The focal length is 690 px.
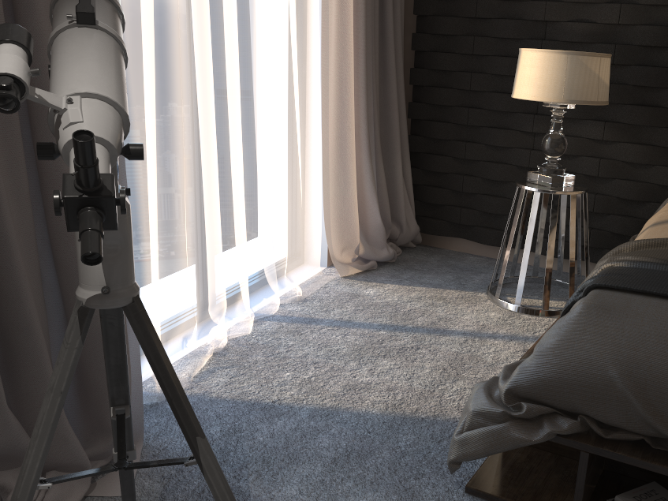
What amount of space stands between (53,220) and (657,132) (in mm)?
2929

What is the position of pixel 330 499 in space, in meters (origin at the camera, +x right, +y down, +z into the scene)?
(-0.01, 0.68, 1.91)

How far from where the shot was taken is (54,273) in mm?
1946

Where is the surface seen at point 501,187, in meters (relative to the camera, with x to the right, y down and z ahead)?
(0.99, -0.37, 4.02)

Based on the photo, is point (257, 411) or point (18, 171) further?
point (257, 411)

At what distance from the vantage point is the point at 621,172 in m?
3.60

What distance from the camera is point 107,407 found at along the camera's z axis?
1957 mm

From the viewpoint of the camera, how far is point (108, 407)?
196cm

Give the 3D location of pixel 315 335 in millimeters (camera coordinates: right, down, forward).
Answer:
(-75, 365, 3004)

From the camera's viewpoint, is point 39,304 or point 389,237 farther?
point 389,237

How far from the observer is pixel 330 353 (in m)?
2.83

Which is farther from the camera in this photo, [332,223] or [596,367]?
[332,223]

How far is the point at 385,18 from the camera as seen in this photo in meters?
3.86

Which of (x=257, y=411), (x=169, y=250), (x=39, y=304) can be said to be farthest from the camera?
(x=169, y=250)

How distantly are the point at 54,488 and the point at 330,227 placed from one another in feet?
6.87

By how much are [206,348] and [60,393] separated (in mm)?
1598

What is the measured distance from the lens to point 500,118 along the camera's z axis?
3.94 m

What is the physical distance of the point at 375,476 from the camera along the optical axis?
2.01 meters

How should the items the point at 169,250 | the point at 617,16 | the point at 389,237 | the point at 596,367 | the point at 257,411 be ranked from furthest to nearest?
the point at 389,237
the point at 617,16
the point at 169,250
the point at 257,411
the point at 596,367

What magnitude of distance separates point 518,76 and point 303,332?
1.54m

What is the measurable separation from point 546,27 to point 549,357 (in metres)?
2.50

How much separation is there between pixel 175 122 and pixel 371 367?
45.0 inches

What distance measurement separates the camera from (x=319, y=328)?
3082mm
